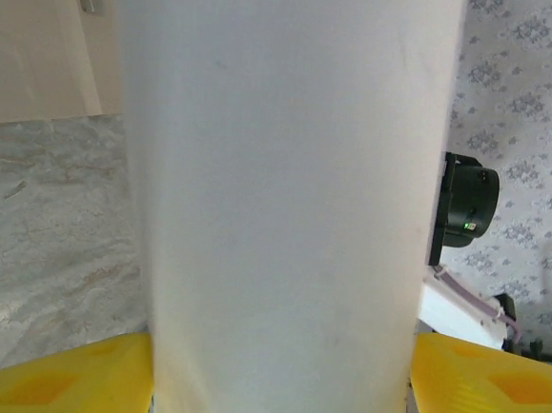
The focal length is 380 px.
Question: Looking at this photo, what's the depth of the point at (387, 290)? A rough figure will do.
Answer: 8 cm

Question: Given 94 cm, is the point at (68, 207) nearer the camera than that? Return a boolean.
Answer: True

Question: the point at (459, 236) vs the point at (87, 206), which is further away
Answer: The point at (87, 206)

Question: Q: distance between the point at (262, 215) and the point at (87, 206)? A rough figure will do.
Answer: 38 cm

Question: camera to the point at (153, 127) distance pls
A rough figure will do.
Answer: 7 cm

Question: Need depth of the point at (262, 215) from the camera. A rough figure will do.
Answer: 7 cm

